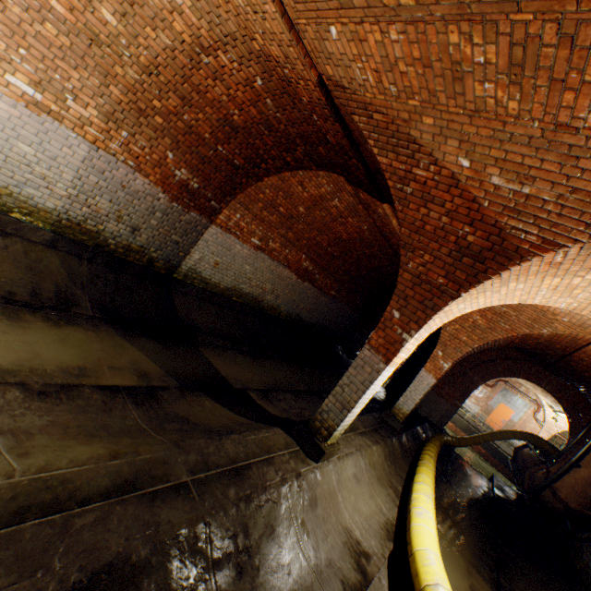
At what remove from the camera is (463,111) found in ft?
9.31

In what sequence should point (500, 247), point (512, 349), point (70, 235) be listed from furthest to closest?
1. point (512, 349)
2. point (70, 235)
3. point (500, 247)

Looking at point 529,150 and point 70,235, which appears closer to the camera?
point 529,150

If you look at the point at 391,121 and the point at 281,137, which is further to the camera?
the point at 281,137

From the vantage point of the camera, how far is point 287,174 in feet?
22.2

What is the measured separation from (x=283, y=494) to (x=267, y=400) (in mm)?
2489

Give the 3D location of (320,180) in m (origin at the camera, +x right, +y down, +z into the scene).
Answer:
(0.59, -2.67, 6.88)

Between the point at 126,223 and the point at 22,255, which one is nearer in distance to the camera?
the point at 22,255

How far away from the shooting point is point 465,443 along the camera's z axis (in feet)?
37.6

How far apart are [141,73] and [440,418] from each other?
14.2m

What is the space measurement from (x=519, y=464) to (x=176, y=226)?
1424cm

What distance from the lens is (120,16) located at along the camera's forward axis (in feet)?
12.8

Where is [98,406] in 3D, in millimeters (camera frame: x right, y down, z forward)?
(-2210, 1247, 3312)

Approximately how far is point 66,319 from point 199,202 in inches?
133

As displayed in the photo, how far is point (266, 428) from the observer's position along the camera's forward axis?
4.44 meters

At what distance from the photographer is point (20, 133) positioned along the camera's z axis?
167 inches

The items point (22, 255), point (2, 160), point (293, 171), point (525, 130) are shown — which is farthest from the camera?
point (293, 171)

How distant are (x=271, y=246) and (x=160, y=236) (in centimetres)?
308

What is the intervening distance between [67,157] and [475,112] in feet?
18.6

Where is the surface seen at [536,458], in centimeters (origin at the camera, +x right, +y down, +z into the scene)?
(792, 535, 970)

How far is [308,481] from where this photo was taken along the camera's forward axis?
3.99m

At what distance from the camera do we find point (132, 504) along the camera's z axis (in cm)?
231

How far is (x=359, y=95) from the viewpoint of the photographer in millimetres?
3629
